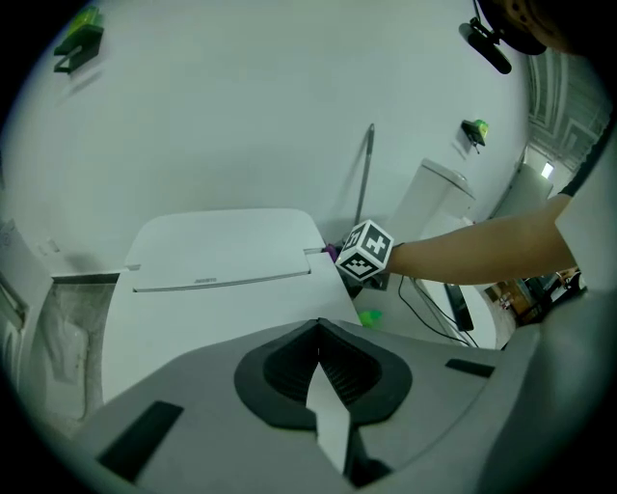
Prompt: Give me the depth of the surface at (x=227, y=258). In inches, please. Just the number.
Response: 10.0

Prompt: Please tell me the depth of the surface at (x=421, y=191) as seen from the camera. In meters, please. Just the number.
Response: 0.349

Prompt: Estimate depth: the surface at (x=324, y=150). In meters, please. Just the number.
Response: 0.446

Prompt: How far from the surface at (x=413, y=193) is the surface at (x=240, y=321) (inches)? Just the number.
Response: 20.7

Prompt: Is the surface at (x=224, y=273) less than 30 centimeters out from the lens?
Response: Yep.

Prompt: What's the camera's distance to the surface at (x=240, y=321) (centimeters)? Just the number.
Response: 18.9

